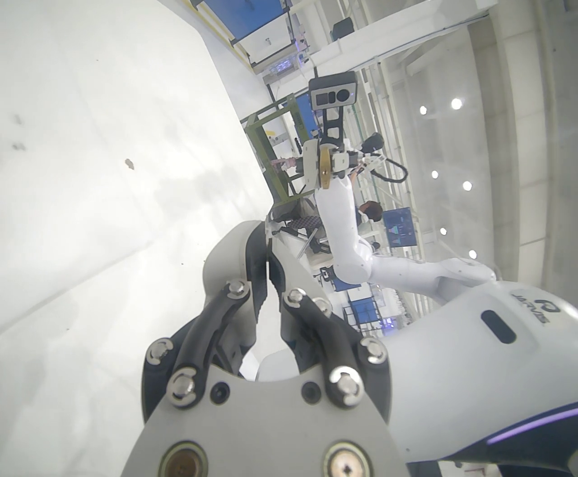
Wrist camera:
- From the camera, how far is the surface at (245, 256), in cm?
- Maybe 10.5 centimeters.
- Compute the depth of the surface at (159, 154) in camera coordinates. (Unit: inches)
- That's 12.7 inches.
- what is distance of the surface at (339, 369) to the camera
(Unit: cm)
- It's 6.3 centimeters away.
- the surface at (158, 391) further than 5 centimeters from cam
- yes
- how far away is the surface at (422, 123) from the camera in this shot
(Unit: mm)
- Depth: 4338 millimeters.
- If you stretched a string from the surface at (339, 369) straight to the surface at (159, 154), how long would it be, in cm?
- That's roughly 36.5 centimeters.
